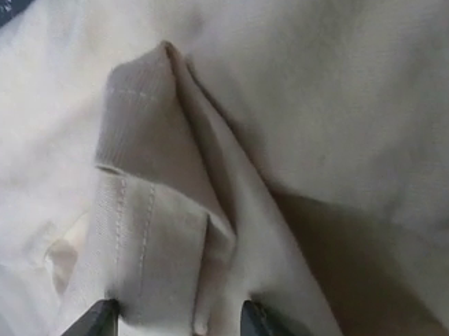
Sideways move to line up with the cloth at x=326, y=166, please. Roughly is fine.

0.03 m to the right

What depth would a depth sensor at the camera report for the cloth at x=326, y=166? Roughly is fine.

approx. 0.11 m

